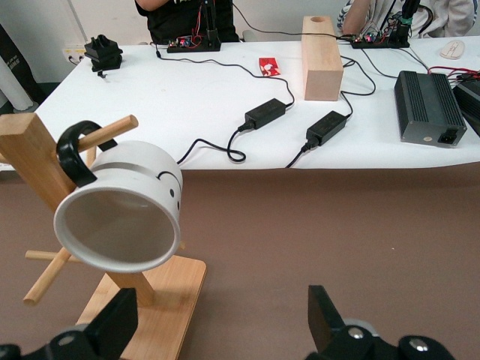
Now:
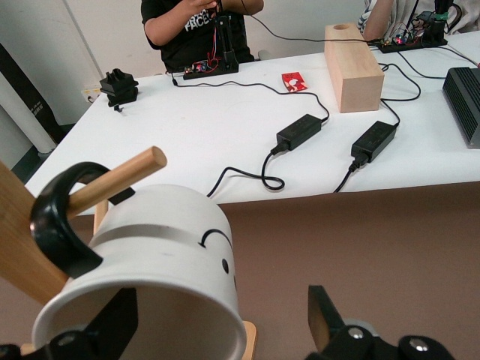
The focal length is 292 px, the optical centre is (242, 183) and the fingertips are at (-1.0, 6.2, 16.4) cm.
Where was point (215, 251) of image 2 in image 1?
[166, 183]
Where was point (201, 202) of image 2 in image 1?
[161, 155]
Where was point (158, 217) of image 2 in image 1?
[132, 159]
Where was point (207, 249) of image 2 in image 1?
[161, 181]
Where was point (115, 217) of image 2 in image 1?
[104, 157]
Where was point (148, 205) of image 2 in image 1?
[126, 152]
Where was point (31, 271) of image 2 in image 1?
[50, 185]
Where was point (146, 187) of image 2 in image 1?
[125, 141]
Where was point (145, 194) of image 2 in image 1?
[124, 146]
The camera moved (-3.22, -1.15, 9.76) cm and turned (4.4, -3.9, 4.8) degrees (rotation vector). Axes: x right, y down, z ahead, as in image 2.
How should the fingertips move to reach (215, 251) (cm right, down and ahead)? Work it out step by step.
In image 1: (166, 183)
Lens distortion: small
Corrected for the turn = (166, 183) rotated by (-4.4, 3.9, -4.8) degrees = (188, 211)
Parallax in y = 211 - 251 = -40 px
Pixels from centre = 211 - 183 = 28 px
Depth = (focal length * move down - pixels from centre * move ahead) / parallax = (292 * (-1.15) - 28 * 9.76) / (-40) = (-335.8 - 273.28) / (-40) = -609.08 / (-40) = 15.2 cm
Right of the camera = (x - centre x) * depth / focal length = (215 - 242) * 15.2 / 292 = -1.4 cm
Down from the camera = (y - centre y) * depth / focal length = (251 - 183) * 15.2 / 292 = 3.5 cm
Offset = (right, down, depth) - fingertips = (-1.4, 3.5, 15.2) - (-1.0, 6.2, 16.4) = (-0.4, -2.7, -1.2) cm
Would closing now pinch that exact spot? no
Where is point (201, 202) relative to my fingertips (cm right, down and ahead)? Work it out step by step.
In image 1: (161, 155)
Lens distortion: small
Corrected for the turn = (161, 155) rotated by (-4.4, 3.9, -4.8) degrees = (181, 184)
Parallax in x = 181 - 201 = -20 px
Pixels from centre = 181 - 242 = -61 px
Depth = (focal length * move right - pixels from centre * move ahead) / parallax = (292 * (-3.22) - (-61) * 9.76) / (-20) = (-940.24 - (-595.36)) / (-20) = -344.88 / (-20) = 17.2 cm
Right of the camera = (x - centre x) * depth / focal length = (201 - 242) * 17.2 / 292 = -2.4 cm
Down from the camera = (y - centre y) * depth / focal length = (202 - 183) * 17.2 / 292 = 1.1 cm
Offset = (right, down, depth) - fingertips = (-2.4, 1.1, 17.2) - (-1.0, 6.2, 16.4) = (-1.4, -5.1, 0.8) cm
Would closing now pinch that exact spot? no
